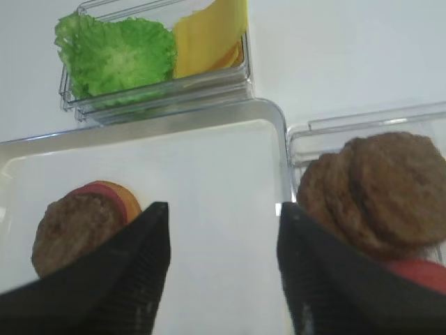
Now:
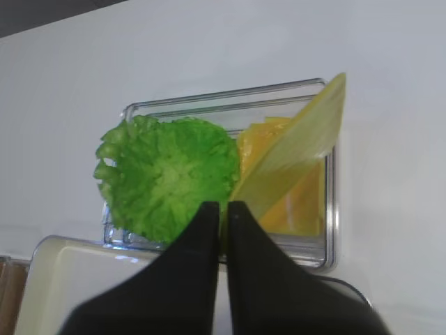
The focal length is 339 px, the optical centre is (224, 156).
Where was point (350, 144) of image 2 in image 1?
[255, 29]
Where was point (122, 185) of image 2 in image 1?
[78, 57]
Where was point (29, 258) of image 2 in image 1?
out of view
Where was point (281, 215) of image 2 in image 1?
[211, 61]
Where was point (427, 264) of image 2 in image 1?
[312, 88]
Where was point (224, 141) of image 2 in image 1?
[162, 30]
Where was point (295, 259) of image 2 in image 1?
[224, 93]
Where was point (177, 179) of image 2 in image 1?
[124, 62]
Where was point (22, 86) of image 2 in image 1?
out of view
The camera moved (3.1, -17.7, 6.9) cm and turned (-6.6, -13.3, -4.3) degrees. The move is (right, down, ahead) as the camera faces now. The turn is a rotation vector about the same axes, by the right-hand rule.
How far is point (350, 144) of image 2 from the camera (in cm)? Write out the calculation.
In image 1: (255, 29)
Lens distortion: small
Corrected for the turn = (255, 29) rotated by (6.6, 13.3, 4.3) degrees = (354, -20)
Disparity in y = -20 - 144 = -164 px
Pixels from centre = -20 - 156 = -176 px
Depth = (focal length * move down - pixels from centre * move ahead) / disparity = (339 * (-17.7) - (-176) * 6.9) / (-164) = (-6000.3 - (-1214.4)) / (-164) = -4785.9 / (-164) = 29.2 cm
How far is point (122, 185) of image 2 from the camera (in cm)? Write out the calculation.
In image 1: (78, 57)
Lens distortion: small
Corrected for the turn = (78, 57) rotated by (6.6, 13.3, 4.3) degrees = (169, 13)
Disparity in y = 13 - 185 = -172 px
Pixels from centre = 13 - 156 = -143 px
Depth = (focal length * move down - pixels from centre * move ahead) / disparity = (339 * (-17.7) - (-143) * 6.9) / (-172) = (-6000.3 - (-986.7)) / (-172) = -5013.6 / (-172) = 29.1 cm
